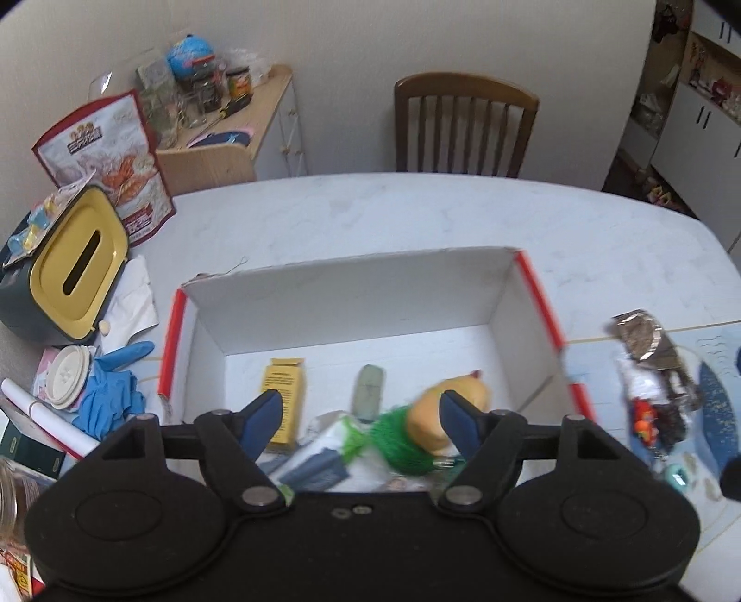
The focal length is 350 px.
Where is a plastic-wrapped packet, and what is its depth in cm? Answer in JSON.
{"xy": [320, 445], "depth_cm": 23.1}
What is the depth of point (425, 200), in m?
0.466
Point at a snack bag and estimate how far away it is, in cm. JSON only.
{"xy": [111, 158], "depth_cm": 33.4}
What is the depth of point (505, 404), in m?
0.294
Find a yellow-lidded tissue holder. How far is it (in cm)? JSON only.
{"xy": [70, 273], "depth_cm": 29.0}
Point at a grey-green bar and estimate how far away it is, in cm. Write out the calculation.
Position in the image: (368, 391)
Edges: (363, 422), (372, 364)
Size in the image = sqrt((372 - 363)**2 + (422 - 364)**2) = 59 px
True size ~ 5.2 cm
Depth = focal length * true size / size in the image = 350 * 5.2 / 59 = 30.8 cm
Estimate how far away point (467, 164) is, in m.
1.038
